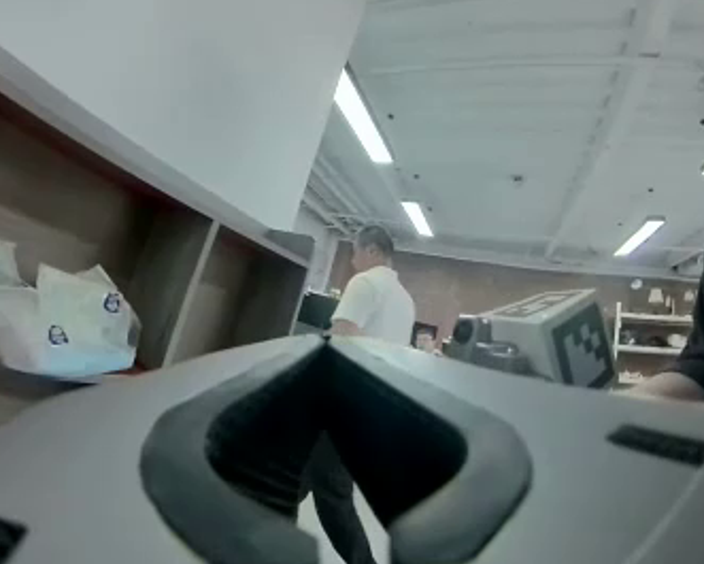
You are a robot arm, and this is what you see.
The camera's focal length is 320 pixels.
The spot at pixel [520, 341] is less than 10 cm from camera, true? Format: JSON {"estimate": false}
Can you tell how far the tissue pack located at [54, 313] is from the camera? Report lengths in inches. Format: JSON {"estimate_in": 8.6}
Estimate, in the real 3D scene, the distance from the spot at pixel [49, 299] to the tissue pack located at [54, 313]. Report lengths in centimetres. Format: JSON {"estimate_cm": 1.3}
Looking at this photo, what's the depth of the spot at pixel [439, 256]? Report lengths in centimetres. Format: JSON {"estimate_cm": 551.2}
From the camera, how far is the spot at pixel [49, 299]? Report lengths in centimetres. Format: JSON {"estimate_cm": 21.6}
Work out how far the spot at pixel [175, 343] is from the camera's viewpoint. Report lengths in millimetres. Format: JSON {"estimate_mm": 358}
